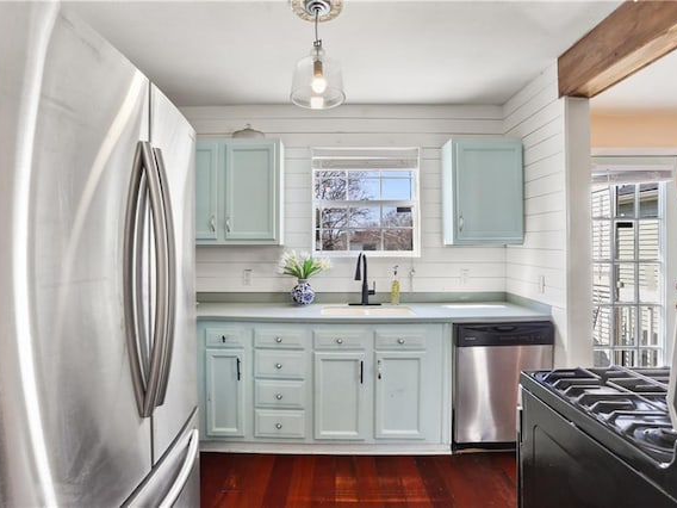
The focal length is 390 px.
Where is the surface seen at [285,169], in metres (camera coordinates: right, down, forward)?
(-0.43, -0.68, 3.18)

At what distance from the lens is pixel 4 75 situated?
23.7 inches

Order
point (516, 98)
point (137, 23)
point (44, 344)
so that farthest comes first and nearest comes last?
point (516, 98) > point (137, 23) > point (44, 344)

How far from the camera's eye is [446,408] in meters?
2.49

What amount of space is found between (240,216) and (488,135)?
2.08m

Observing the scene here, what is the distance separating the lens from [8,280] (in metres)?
0.61

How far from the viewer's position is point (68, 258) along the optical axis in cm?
75

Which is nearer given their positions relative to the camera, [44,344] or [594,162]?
[44,344]

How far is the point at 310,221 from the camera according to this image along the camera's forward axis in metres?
3.19

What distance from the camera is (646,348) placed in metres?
3.44

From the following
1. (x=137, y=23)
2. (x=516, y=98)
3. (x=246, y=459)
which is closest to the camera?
(x=137, y=23)

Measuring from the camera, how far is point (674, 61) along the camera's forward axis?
252 cm

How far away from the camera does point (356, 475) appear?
2.31 m

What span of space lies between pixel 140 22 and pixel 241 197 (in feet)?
3.94

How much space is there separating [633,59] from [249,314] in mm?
2505

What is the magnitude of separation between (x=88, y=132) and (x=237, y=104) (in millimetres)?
2497

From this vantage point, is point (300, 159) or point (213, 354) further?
point (300, 159)

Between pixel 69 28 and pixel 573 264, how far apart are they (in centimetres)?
257

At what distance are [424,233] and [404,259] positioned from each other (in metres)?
0.27

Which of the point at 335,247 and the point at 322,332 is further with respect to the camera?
the point at 335,247

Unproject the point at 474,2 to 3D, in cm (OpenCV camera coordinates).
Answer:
(65, -119, 188)

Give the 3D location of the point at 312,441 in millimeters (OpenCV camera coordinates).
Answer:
(-164, 1191, 2487)

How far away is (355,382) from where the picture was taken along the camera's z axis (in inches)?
97.6
